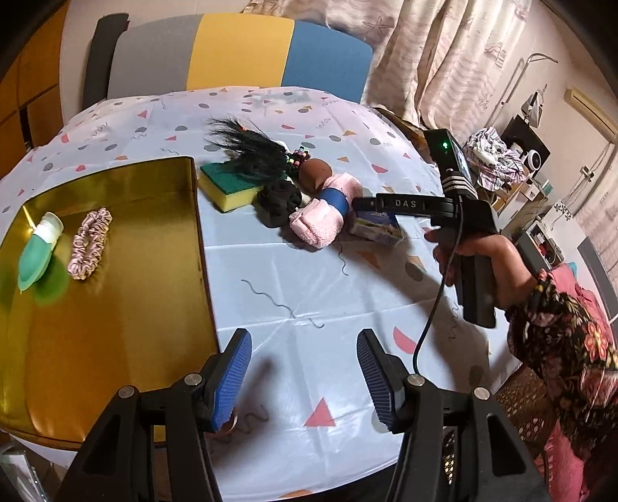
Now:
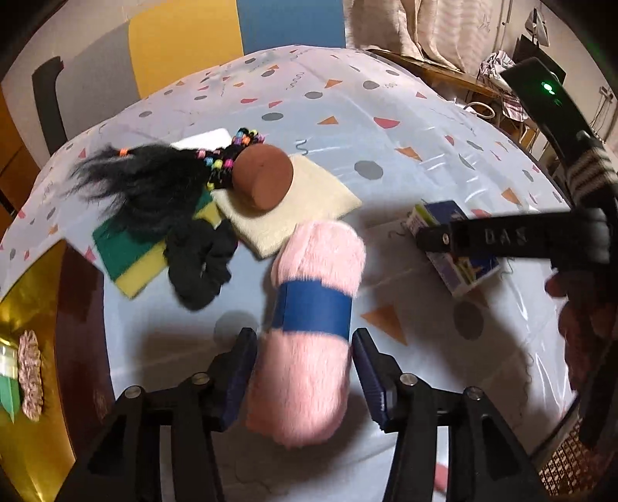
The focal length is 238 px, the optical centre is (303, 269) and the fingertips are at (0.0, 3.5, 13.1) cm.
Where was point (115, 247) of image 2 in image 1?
[224, 178]
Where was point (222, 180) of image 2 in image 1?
[290, 171]
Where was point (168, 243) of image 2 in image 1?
[272, 186]
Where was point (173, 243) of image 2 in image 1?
[278, 185]
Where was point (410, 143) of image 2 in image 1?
[391, 184]
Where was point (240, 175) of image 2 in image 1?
[310, 170]
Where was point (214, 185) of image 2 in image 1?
[286, 172]
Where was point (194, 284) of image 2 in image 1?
[284, 209]
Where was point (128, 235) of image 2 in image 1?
[234, 176]
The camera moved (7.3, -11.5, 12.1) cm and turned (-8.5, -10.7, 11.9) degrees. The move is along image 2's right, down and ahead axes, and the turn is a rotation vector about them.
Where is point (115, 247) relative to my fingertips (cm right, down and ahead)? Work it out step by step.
Same point in image 1: (224, 178)
Lens distortion: too large to triangulate
Depth by eye ≈ 13.7 cm
Right of the camera ≈ -14.1 cm
Down from the camera ≈ -1.7 cm
From the fingertips = (right, down, depth) - fingertips = (-14.1, -1.7, 13.7) - (0.0, 3.5, 13.1) = (-14.1, -5.2, 0.6) cm
If I closed now, would that point be between the fingertips? no
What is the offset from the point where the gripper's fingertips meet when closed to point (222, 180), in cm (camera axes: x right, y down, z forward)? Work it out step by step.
Same point in image 1: (290, 171)
Lens distortion: small
Corrected for the turn = (290, 171) rotated by (8.5, 10.7, -11.9) degrees = (310, 128)
Disparity in x = 310 - 222 = 88 px
Pixels from centre = 310 - 303 = 7 px
Depth = (focal length · move right - pixels from centre · move ahead) / disparity = (238 · 7.3 - 7 · 12.1) / 88 = (1737.4 - 84.7) / 88 = 1652.7 / 88 = 18.8 cm
Right of the camera ≈ -7.1 cm
Down from the camera ≈ -7.8 cm
From the fingertips = (right, down, depth) - fingertips = (-7.1, -7.8, 18.8) - (0.0, 3.5, 13.1) = (-7.1, -11.3, 5.7) cm
If I closed now, would that point be between the fingertips? no
